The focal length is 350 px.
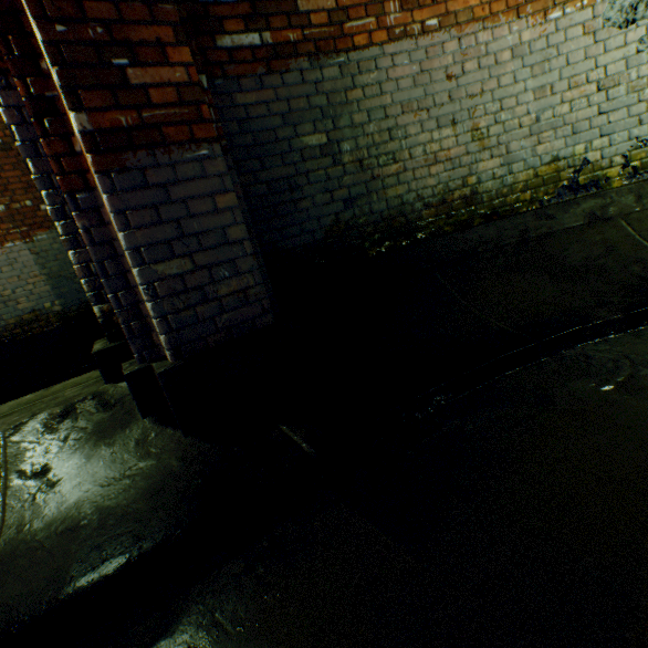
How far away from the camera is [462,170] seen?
3306 mm

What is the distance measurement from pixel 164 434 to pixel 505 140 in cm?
368

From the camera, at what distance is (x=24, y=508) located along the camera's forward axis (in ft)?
5.37

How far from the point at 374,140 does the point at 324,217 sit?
0.80 meters

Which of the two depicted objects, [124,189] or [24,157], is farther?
[24,157]

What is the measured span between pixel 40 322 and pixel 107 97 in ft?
19.6

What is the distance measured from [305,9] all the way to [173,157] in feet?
6.13

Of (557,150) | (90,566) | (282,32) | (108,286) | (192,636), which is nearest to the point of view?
(192,636)

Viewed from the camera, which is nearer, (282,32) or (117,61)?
(117,61)

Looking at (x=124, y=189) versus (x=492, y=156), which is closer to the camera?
(x=124, y=189)

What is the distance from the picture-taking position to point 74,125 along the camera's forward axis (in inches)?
67.0

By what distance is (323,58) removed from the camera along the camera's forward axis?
2.84 metres

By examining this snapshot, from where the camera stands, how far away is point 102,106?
5.60 ft

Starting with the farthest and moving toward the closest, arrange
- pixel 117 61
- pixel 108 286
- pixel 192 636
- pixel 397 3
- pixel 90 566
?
pixel 397 3 > pixel 108 286 > pixel 117 61 > pixel 90 566 > pixel 192 636

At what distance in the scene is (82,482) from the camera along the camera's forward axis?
5.69ft

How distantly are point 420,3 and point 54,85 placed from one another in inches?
111

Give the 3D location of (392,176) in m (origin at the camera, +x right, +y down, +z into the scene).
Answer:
(0.61, -1.33, 3.19)

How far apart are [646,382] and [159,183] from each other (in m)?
2.57

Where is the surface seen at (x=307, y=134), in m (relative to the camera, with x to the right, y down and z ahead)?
(-0.13, -1.55, 2.90)

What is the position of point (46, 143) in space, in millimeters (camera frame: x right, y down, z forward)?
(-1435, -938, 1834)

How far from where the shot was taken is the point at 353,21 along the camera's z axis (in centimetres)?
285

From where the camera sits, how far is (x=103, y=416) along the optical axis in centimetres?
208

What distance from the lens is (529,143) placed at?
129 inches
